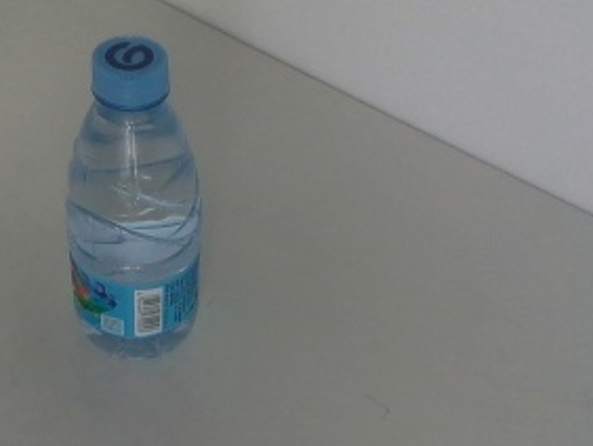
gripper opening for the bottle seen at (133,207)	5.8 centimetres
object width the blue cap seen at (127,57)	2.9 centimetres
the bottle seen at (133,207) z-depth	40.8 centimetres
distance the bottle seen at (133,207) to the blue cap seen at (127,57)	6.1 centimetres
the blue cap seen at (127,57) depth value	38.5 centimetres
